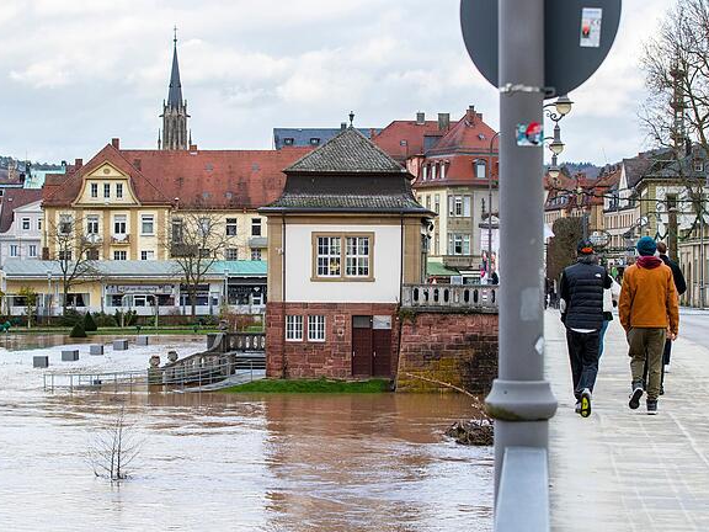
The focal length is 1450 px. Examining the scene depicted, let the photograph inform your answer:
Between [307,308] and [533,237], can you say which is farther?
[307,308]

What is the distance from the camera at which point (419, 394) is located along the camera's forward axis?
4975 cm

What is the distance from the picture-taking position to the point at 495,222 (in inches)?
2802

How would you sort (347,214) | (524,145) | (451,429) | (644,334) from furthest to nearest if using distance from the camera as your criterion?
(347,214), (451,429), (644,334), (524,145)

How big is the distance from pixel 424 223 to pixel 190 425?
17.1 m

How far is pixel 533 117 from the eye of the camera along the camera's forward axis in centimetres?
459

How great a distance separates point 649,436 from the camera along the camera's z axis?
1379cm

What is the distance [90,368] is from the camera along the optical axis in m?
61.4

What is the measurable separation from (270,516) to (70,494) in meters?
4.62

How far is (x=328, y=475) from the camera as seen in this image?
2920 centimetres

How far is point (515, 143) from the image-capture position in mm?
4571

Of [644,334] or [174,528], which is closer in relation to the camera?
[644,334]

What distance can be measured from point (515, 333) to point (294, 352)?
4752cm

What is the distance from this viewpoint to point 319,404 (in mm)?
46299

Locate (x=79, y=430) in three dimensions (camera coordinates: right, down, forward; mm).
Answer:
(-7264, 4340, 38156)

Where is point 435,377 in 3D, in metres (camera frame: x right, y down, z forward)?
(2.79, 3.86, 50.36)

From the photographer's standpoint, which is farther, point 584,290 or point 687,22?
point 687,22

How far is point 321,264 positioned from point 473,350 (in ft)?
20.9

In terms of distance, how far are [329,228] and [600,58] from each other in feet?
156

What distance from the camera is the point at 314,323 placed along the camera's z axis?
52.3 metres

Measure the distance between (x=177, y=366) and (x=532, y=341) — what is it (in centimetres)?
5021

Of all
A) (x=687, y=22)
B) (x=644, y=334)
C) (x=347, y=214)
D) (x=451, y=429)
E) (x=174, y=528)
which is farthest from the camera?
(x=687, y=22)

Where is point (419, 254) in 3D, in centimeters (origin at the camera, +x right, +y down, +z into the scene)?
(233, -42, 5232)
